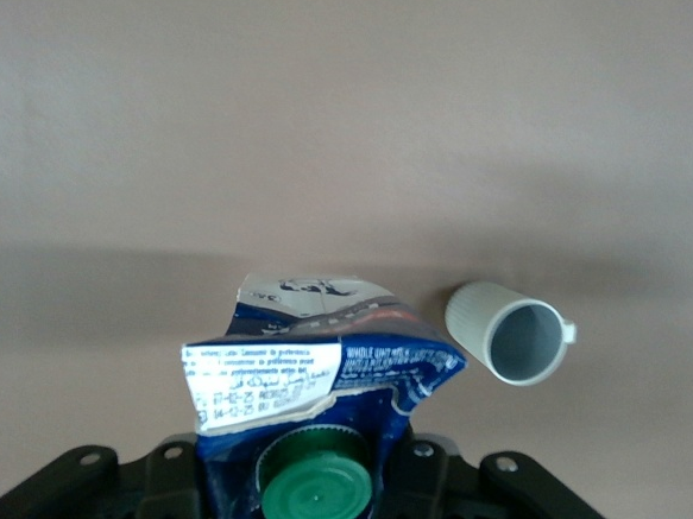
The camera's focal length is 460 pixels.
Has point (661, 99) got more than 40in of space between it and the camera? No.
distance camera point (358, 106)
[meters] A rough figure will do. 0.44m.
